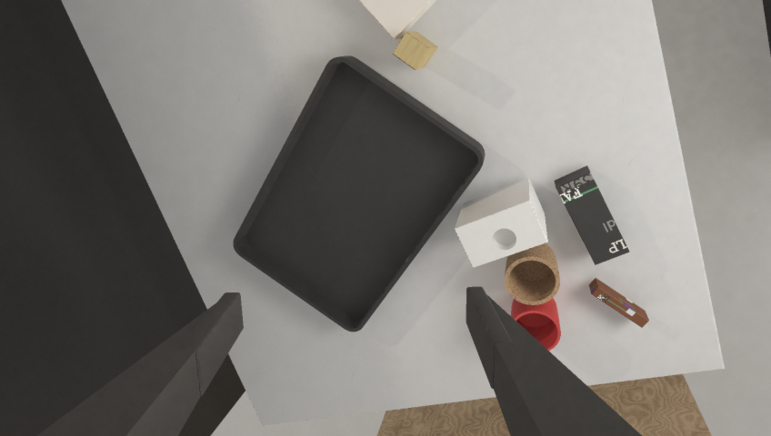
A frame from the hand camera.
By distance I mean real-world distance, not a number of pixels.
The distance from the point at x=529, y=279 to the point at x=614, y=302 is 0.085 m.
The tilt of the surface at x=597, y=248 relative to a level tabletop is 0 deg.
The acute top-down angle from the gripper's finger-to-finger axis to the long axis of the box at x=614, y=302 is 32 deg.
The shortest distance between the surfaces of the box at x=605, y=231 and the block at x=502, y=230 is 0.021 m.
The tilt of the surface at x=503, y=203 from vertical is 0 deg.
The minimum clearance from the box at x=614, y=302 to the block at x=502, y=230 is 0.087 m.
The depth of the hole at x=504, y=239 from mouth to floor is 0.012 m.
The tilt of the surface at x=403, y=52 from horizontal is 0 deg.
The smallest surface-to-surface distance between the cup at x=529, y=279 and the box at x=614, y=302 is 0.037 m.
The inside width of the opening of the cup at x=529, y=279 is 0.045 m.
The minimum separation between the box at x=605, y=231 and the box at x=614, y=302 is 0.026 m.
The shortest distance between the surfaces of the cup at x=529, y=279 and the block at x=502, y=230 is 0.019 m.
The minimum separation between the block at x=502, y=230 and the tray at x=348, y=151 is 0.009 m.
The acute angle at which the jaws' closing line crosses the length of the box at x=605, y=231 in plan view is 60 deg.
